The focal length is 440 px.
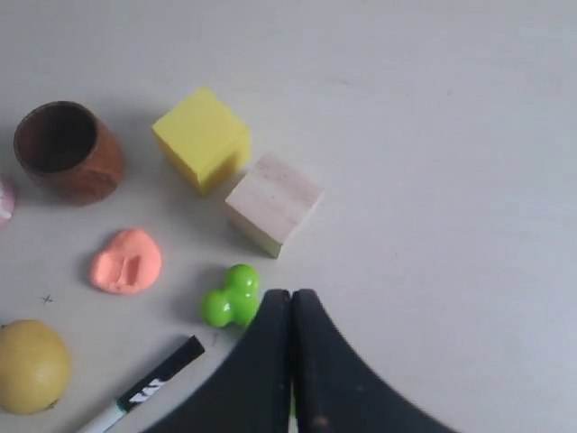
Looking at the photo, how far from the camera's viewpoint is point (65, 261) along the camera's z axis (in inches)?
16.01

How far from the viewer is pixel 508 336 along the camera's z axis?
0.408 metres

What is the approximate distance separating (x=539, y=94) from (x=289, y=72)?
27.9cm

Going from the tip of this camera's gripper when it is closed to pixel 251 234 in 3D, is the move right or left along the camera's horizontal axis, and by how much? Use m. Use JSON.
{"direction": "left", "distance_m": 0.035}

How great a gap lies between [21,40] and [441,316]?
0.518m

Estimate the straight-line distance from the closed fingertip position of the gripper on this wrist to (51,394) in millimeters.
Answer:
299

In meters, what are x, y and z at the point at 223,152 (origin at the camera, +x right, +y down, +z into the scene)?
(-0.057, -0.041, 0.393)

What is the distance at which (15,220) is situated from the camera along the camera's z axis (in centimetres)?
41.6

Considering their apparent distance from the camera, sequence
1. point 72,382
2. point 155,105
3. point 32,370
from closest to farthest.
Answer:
point 32,370 → point 72,382 → point 155,105

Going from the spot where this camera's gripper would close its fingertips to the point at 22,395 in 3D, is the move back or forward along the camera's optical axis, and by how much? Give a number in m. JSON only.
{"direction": "forward", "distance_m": 0.200}

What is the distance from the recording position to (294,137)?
46.5cm

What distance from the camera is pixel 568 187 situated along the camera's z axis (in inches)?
18.21

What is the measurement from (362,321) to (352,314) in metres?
0.011

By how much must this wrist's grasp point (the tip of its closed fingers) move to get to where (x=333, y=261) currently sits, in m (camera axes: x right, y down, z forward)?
(0.042, 0.026, 0.302)

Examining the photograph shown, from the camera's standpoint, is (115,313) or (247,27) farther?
(247,27)

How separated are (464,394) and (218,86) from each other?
382mm

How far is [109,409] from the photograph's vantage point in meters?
0.354

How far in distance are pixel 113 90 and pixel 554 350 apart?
19.62 inches

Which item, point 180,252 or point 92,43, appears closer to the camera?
point 180,252

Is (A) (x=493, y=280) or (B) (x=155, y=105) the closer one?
(A) (x=493, y=280)

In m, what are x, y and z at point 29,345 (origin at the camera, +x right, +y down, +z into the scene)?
(-0.190, 0.108, 0.330)

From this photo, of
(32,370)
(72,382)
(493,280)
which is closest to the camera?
(32,370)

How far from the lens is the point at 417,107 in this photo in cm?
48.6

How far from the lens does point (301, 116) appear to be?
0.474 m

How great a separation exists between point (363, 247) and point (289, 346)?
0.342m

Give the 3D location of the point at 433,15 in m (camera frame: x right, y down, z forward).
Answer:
(0.172, -0.215, 0.529)

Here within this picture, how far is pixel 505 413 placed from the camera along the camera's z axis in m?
0.385
